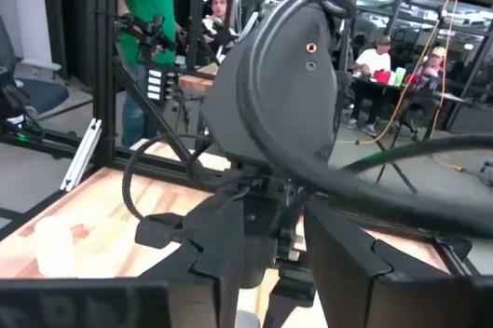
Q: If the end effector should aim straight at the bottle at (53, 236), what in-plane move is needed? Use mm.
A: 257 mm to the left, then 158 mm down
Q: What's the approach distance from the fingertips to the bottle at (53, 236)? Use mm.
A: 227 mm
